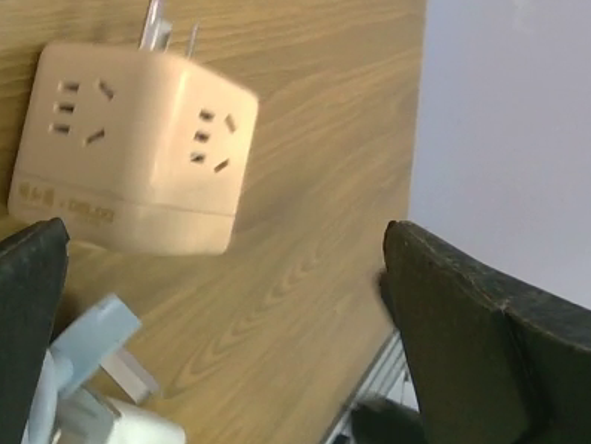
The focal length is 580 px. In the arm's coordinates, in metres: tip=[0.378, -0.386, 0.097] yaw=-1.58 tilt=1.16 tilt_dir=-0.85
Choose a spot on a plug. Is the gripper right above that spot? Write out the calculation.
Plug: pixel (136, 134)
Where the gripper would land: (152, 218)
Error right in the image ≈ 0.002 m
Error up in the image ≈ 0.022 m
Image right, in the arm's axes = (cos(yaw), sin(yaw)) = (cos(-1.58), sin(-1.58)) = (-0.009, -1.000)
Image up, in the arm's axes = (-sin(yaw), cos(yaw)) = (1.000, -0.009)
Move = error right × image right + error up × image up = 0.002 × (-0.009, -1.000) + 0.022 × (1.000, -0.009) = (0.022, -0.002) m
Target = tip + move = (0.378, -0.386) + (0.022, -0.002) = (0.400, -0.388) m
Distance to move = √(0.022² + (-0.002)²) = 0.022 m
Lined up (within 0.02 m)? 0.022 ≥ 0.02, so no
